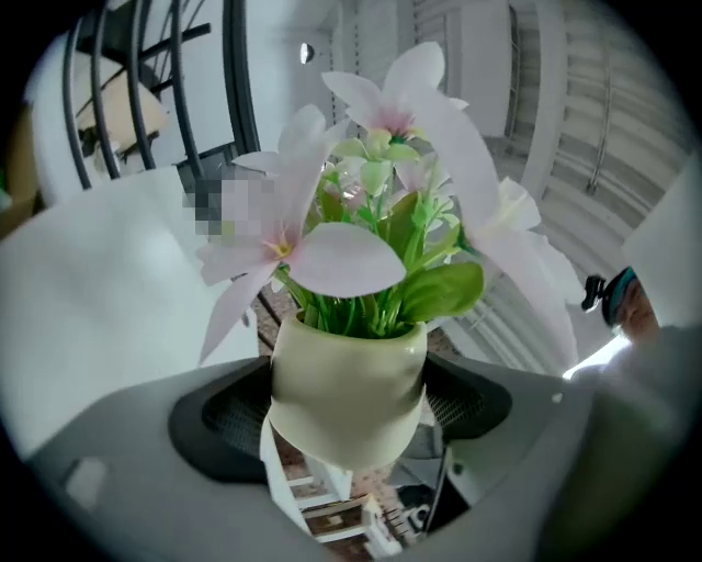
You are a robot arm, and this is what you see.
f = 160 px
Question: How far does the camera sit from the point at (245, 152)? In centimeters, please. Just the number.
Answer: 43.5

